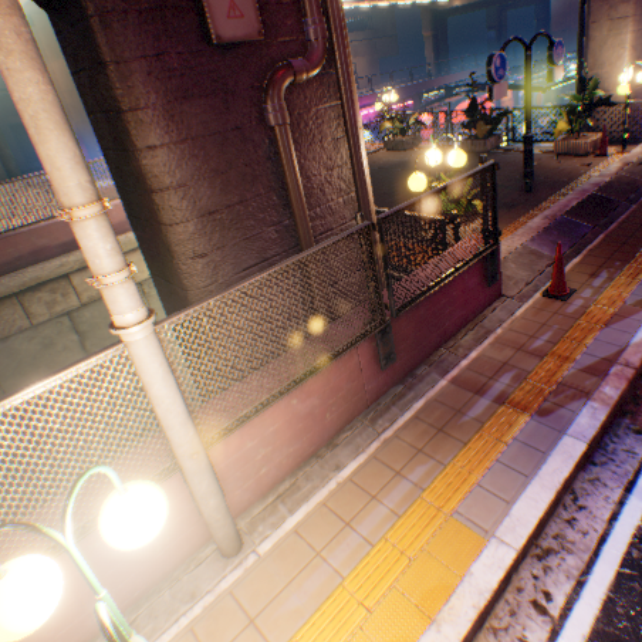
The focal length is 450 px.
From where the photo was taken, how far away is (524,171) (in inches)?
394

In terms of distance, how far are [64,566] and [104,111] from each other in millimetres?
4074

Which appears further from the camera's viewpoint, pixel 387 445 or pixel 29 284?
pixel 29 284

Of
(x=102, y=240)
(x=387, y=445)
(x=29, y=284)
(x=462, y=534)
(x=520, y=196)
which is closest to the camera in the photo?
(x=102, y=240)

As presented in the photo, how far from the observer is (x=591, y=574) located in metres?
3.62

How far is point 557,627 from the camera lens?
3.41 meters

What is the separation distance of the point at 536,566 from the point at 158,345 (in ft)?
11.2

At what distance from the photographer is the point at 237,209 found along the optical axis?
5.28 meters

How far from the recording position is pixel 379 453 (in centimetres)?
486

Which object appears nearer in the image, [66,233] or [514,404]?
[514,404]

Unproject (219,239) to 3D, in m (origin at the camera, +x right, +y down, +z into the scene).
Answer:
(-1.14, -0.96, 5.26)

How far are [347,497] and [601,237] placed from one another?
6847 millimetres

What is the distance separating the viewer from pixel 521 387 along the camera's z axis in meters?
5.18

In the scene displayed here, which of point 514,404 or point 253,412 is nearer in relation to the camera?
point 253,412

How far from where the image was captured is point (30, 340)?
1278 cm

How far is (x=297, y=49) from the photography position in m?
5.14

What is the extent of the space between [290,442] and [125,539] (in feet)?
8.79

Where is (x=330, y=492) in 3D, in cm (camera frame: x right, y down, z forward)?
(12, 163, 461)

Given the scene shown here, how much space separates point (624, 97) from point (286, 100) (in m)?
12.4

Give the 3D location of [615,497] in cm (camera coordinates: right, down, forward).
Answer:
(268, 158, 405)

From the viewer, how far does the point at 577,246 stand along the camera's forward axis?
7.76 meters

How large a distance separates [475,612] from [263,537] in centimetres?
188

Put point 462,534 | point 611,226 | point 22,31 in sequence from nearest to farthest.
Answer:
point 22,31, point 462,534, point 611,226
